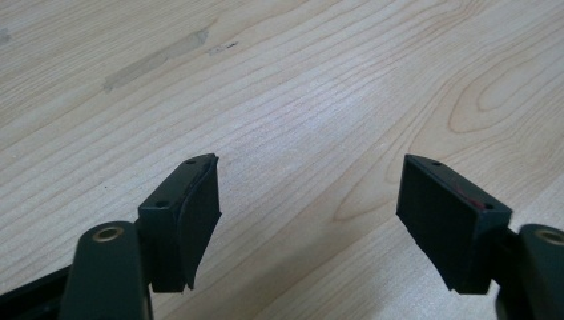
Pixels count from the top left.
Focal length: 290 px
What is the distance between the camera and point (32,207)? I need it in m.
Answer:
I'd estimate 0.123 m.
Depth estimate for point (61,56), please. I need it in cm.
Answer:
Point (61,56) sits about 15.2 cm away.
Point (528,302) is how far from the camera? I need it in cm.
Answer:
Estimated at 5.4 cm.
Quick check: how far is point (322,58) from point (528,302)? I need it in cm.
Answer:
The distance is about 13.3 cm.
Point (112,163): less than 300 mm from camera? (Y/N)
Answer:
Y.
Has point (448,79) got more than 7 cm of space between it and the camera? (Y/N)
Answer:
Y.
